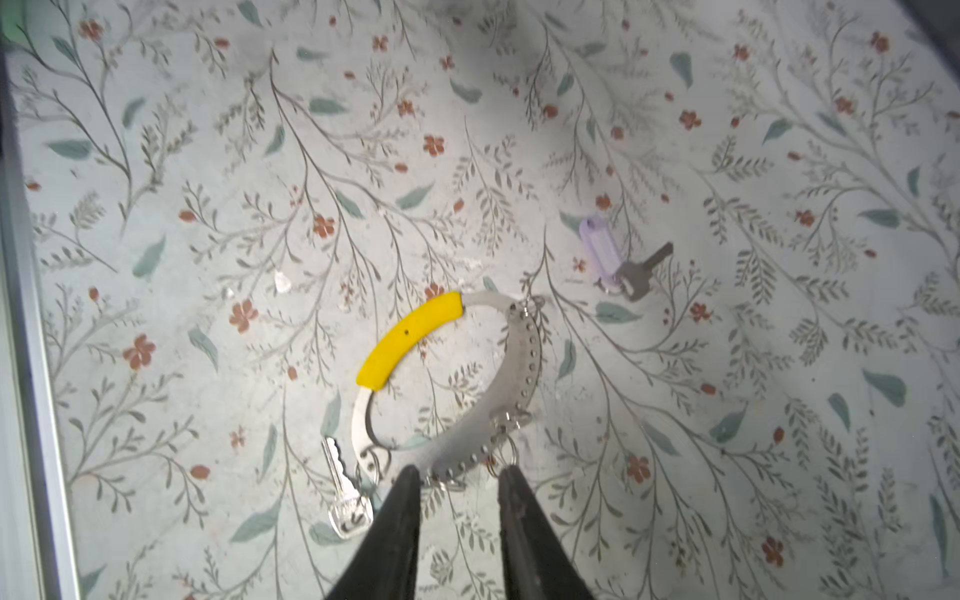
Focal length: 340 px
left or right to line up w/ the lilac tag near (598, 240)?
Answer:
right
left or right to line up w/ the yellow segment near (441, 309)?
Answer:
left
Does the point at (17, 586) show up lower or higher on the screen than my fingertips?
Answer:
lower
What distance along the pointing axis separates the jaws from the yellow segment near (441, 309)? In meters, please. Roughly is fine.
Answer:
0.13
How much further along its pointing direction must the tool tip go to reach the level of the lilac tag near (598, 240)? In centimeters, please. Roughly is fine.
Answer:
16
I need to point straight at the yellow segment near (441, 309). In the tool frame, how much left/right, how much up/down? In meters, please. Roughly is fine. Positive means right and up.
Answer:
(-0.01, -0.02)
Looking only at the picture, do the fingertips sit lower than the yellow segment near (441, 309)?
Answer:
yes
